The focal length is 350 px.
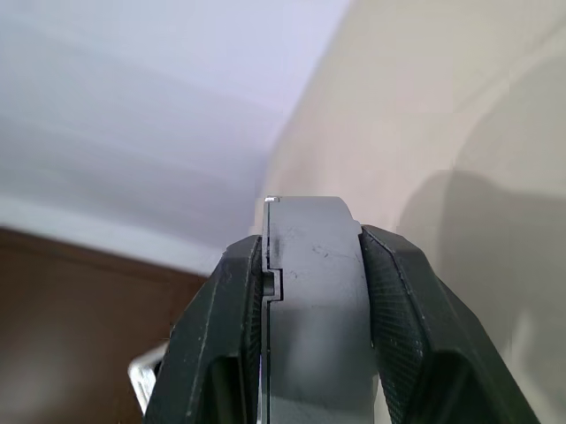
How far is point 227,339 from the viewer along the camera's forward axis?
61mm

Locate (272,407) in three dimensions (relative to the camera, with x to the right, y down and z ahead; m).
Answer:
(-0.001, 0.042, 0.074)

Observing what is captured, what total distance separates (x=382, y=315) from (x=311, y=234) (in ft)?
0.09

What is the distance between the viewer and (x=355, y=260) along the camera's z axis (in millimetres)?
85

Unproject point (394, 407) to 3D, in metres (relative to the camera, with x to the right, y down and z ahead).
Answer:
(0.024, 0.040, 0.070)

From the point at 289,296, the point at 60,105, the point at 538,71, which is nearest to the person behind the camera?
the point at 289,296

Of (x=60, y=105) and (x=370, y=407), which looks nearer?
(x=370, y=407)

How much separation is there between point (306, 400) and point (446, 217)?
147mm

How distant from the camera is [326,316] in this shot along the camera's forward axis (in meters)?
0.08

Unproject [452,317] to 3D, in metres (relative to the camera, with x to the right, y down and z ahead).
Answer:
(0.032, 0.019, 0.063)

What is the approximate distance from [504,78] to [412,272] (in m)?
0.16

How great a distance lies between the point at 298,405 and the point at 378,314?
2.6 cm

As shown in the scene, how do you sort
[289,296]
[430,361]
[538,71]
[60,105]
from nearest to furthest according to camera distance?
[430,361]
[289,296]
[538,71]
[60,105]

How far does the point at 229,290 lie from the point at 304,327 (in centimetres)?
2.0

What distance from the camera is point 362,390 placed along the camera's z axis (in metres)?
0.07

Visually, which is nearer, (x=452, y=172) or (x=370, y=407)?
(x=370, y=407)

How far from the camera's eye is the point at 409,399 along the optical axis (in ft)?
0.21

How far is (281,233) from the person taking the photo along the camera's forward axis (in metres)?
0.09

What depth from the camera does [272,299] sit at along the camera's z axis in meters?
0.08

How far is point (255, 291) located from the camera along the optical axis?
0.07 meters

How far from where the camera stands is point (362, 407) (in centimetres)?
7.4

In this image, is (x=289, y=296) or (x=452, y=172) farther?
(x=452, y=172)

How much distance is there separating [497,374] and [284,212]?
59 millimetres
